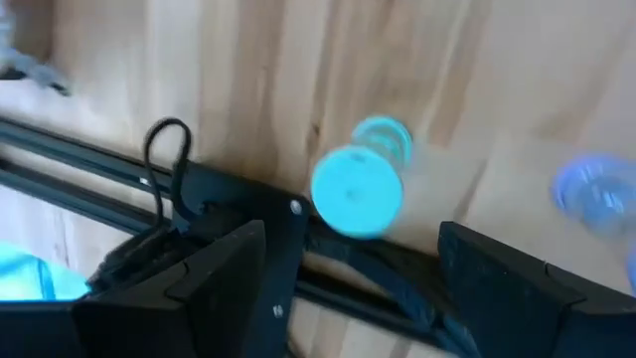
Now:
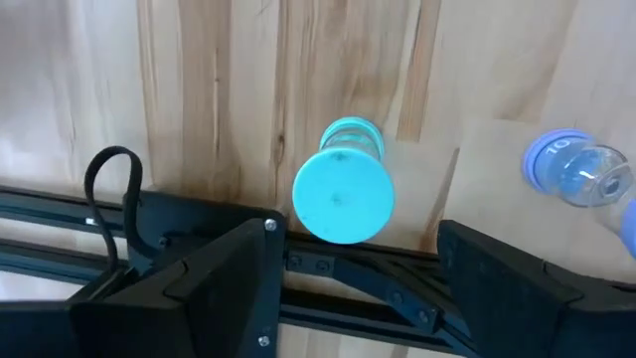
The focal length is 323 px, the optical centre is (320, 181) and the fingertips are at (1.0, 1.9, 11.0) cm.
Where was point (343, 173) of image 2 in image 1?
[358, 173]
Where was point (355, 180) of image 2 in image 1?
[368, 181]
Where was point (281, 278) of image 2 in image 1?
[301, 258]
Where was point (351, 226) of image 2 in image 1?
[359, 221]
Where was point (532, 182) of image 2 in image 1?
[559, 203]
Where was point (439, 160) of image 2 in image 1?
[465, 168]
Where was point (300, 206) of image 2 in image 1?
[317, 197]
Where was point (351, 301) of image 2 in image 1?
[362, 288]
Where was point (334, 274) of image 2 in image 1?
[349, 261]
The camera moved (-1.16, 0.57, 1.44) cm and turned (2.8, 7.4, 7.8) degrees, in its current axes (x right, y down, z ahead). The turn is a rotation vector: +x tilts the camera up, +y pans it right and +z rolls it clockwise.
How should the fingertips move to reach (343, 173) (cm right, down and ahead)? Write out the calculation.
Match in image 1: (358, 173)
Lens distortion: small
Without the rotation = (358, 173) rotated by (-2.8, -7.4, -7.8) degrees = (316, 187)
Shift in x = 316 - 343 = -27 px
Pixels from centre = 316 - 320 = -4 px
Depth = (focal length * move right - pixels from centre * move ahead) / shift = (323 * (-1.16) - (-4) * 1.44) / (-27) = (-374.68 - (-5.76)) / (-27) = -368.92 / (-27) = 13.7 cm
Right of the camera = (x - centre x) * depth / focal length = (343 - 320) * 13.7 / 323 = 1.0 cm
Down from the camera = (y - centre y) * depth / focal length = (173 - 181) * 13.7 / 323 = -0.3 cm
Offset = (right, down, depth) - fingertips = (1.0, -0.3, 13.7) - (1.0, 1.9, 11.0) = (0.0, -2.2, 2.7) cm
Between the fingers? no
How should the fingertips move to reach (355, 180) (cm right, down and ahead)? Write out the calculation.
Match in image 1: (368, 181)
Lens distortion: small
Without the rotation = (368, 181) rotated by (-2.8, -7.4, -7.8) degrees = (327, 193)
Shift in x = 327 - 355 = -28 px
Pixels from centre = 327 - 320 = 7 px
Depth = (focal length * move right - pixels from centre * move ahead) / shift = (323 * (-1.16) - 7 * 1.44) / (-28) = (-374.68 - 10.08) / (-28) = -384.76 / (-28) = 13.7 cm
Right of the camera = (x - centre x) * depth / focal length = (355 - 320) * 13.7 / 323 = 1.5 cm
Down from the camera = (y - centre y) * depth / focal length = (180 - 181) * 13.7 / 323 = 0.0 cm
Offset = (right, down, depth) - fingertips = (1.5, 0.0, 13.7) - (1.0, 1.9, 11.0) = (0.5, -1.9, 2.7) cm
Between the fingers? no
